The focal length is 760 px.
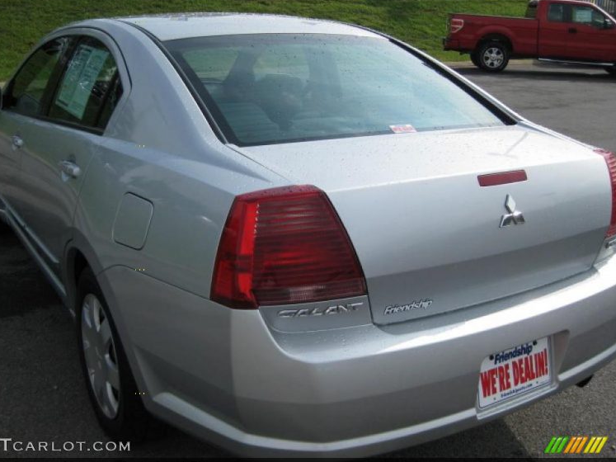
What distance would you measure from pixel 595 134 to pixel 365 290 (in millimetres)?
9007

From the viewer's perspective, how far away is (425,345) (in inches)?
88.5

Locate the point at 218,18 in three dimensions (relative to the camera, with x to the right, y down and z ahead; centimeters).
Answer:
(-41, -99, 353)

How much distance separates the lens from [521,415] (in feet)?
10.5

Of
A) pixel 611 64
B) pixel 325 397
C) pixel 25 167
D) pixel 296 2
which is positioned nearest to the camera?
pixel 325 397

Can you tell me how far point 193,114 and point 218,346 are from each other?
90 cm

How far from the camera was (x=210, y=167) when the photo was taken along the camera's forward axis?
8.02 feet

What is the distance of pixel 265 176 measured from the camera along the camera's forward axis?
232cm

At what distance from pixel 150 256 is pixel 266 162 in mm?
487

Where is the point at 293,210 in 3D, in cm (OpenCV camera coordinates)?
(-4, -6, 221)

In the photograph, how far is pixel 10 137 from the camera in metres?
4.29

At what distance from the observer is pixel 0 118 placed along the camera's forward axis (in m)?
4.62

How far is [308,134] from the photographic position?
275 cm

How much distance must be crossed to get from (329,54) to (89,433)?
189 centimetres

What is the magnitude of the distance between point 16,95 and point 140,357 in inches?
104

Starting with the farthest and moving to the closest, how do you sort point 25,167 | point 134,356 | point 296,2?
point 296,2
point 25,167
point 134,356

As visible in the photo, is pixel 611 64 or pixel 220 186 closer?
pixel 220 186

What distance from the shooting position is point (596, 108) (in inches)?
512

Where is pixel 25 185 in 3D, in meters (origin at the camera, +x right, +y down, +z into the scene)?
(-1.48, -0.24, 3.97)

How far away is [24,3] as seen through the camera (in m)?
21.4

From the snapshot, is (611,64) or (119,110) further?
(611,64)

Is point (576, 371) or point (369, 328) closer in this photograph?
point (369, 328)

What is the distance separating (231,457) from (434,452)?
77 cm
